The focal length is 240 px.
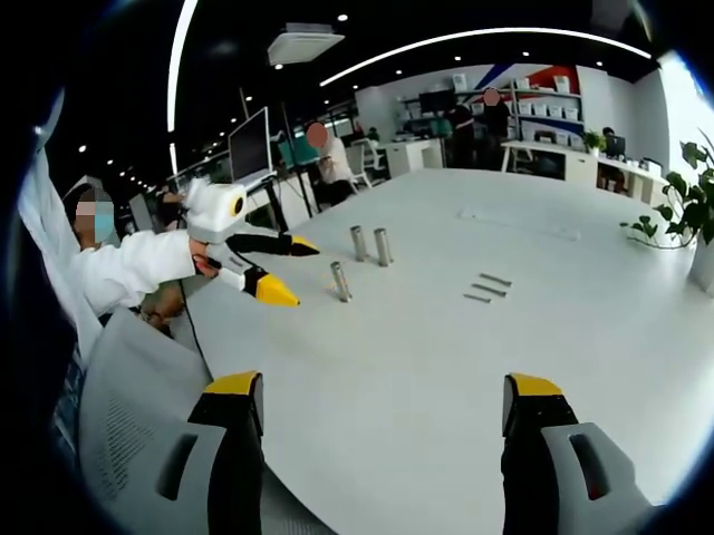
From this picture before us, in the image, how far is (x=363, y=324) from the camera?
0.298 meters

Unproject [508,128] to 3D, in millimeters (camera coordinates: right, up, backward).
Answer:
(2812, 2952, -3597)

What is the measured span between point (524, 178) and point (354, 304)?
34.33 inches

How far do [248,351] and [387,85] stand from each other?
6.425m

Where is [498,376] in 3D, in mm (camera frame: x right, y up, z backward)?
(126, -102, -195)

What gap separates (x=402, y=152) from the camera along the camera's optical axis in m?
3.217

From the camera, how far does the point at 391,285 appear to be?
1.171 ft

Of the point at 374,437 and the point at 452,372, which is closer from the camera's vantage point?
the point at 374,437

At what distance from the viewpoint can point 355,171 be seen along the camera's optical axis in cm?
251.9

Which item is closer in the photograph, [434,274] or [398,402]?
[398,402]

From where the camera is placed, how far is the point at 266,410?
0.685ft

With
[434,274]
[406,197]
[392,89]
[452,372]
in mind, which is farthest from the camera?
[392,89]

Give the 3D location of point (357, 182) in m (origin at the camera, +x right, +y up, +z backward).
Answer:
(-0.142, 1.002, -2.494)

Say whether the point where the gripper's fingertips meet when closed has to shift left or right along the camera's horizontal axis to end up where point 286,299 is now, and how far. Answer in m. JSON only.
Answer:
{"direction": "left", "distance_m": 0.085}

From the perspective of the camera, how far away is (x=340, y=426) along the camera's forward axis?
0.187m

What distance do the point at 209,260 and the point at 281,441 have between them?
213 millimetres

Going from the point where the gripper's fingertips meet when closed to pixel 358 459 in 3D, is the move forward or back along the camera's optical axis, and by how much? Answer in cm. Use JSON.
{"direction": "forward", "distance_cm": 3.1}

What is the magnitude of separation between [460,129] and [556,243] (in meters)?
4.096

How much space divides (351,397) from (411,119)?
232.87 inches

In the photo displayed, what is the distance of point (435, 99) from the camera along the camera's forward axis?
10.144 ft

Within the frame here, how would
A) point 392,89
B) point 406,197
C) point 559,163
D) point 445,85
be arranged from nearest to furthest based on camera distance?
1. point 406,197
2. point 559,163
3. point 445,85
4. point 392,89

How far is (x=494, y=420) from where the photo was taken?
158 mm

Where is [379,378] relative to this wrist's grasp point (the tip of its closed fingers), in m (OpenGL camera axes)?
(0.006, -0.046, -0.102)

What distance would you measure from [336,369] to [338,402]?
0.143ft

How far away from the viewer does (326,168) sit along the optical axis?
7.434 ft

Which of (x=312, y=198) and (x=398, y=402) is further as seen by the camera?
(x=312, y=198)

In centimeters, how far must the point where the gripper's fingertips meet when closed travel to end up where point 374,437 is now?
9.6
